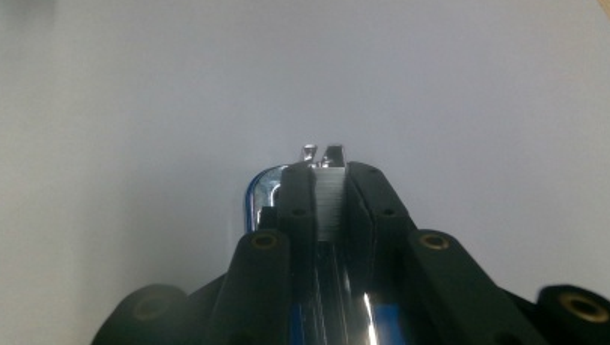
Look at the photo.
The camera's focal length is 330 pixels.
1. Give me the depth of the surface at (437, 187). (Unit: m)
Around 0.159 metres.
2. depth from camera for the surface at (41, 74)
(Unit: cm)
It's roughly 16.1 centimetres from the lens.
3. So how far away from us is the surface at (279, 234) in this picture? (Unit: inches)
Roughly 2.8 inches from the viewpoint.
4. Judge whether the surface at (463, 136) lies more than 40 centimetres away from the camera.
Nope
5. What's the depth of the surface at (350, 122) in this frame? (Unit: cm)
Estimated at 16.8 centimetres.
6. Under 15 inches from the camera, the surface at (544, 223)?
Yep
